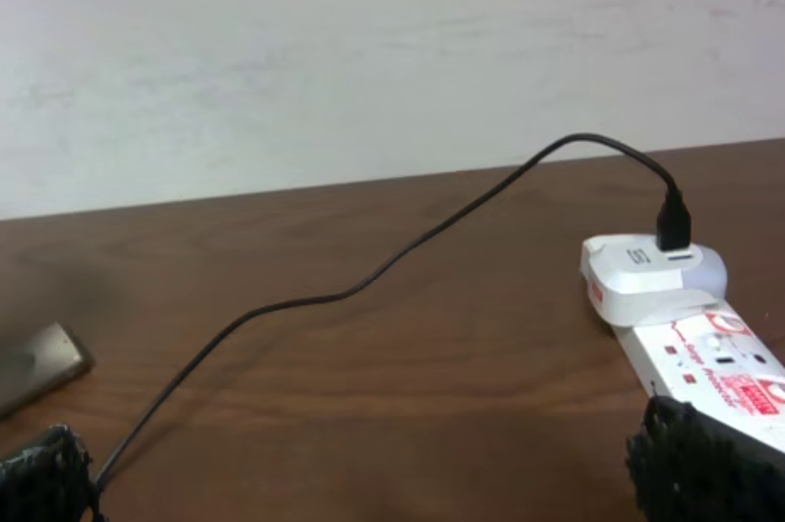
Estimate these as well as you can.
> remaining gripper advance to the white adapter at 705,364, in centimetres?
Close to 16.5 cm.
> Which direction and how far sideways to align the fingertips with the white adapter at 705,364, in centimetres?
From here, 18.7 cm to the right.
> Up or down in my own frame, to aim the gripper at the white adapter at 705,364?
You'd move down.
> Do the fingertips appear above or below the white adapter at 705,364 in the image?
The fingertips appear below the white adapter at 705,364 in the image.
